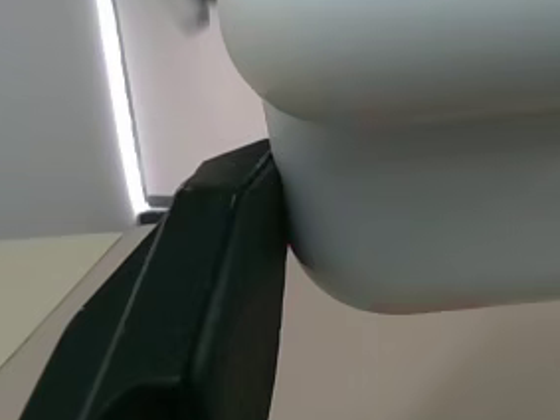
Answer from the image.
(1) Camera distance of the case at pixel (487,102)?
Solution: Depth: 76 mm.
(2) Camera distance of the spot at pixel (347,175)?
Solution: Depth: 87 mm.
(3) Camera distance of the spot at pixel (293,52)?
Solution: Depth: 74 mm.
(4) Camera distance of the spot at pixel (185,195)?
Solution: Depth: 87 mm.
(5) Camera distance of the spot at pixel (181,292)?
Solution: Depth: 70 mm.
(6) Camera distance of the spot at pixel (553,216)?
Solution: Depth: 85 mm.
